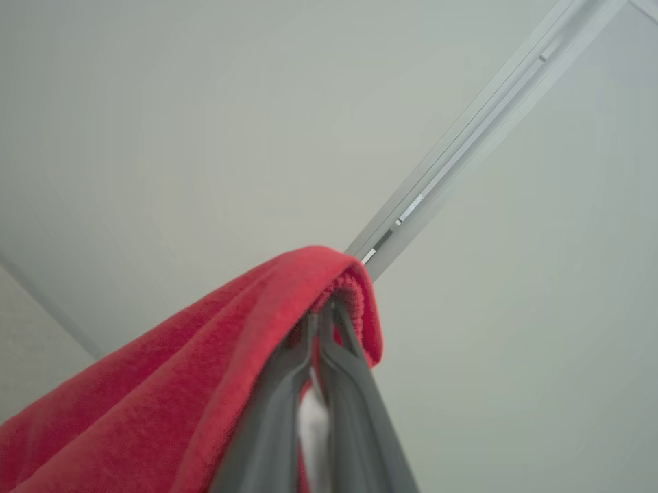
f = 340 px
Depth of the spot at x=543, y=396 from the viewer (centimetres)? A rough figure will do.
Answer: about 58 cm
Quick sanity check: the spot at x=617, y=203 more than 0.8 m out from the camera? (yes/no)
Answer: no
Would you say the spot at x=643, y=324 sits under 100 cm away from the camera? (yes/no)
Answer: yes
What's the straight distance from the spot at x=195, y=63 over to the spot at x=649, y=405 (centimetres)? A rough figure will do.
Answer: about 97 cm
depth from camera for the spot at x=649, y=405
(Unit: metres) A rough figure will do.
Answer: about 0.56 m
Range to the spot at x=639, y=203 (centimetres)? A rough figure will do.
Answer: about 54 cm
